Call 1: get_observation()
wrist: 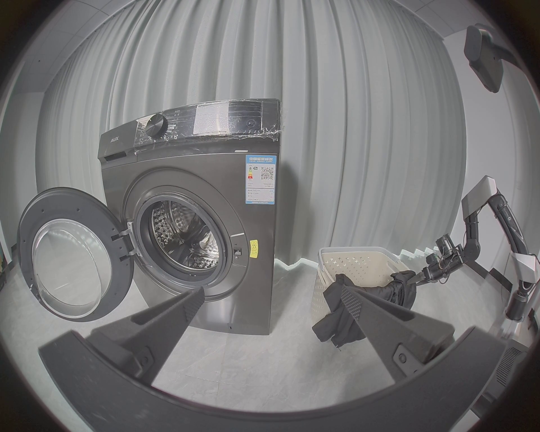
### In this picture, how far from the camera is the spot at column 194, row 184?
33.7 cm

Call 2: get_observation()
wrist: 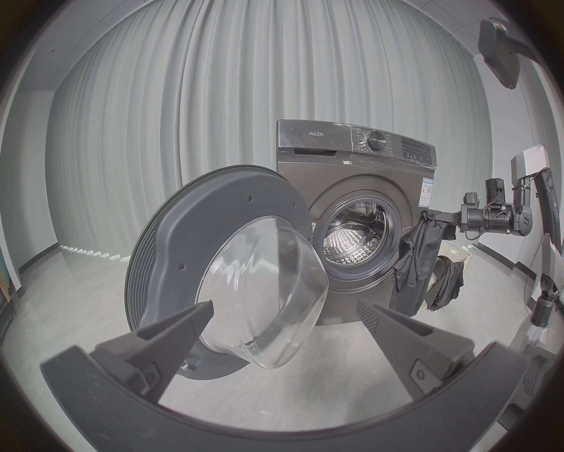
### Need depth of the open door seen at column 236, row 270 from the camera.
22.1 cm

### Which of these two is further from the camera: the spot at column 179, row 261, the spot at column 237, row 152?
the spot at column 237, row 152

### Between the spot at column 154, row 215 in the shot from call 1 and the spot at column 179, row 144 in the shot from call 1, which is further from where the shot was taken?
the spot at column 154, row 215 in the shot from call 1

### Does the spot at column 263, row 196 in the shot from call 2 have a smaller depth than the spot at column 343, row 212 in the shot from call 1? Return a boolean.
true

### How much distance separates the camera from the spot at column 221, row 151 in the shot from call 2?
90.0 cm

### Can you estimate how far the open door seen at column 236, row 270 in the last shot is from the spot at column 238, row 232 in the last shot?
5.7 cm

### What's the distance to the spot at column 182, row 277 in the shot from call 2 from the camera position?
16.0 cm

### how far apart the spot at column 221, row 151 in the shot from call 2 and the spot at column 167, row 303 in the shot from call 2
98.6 cm

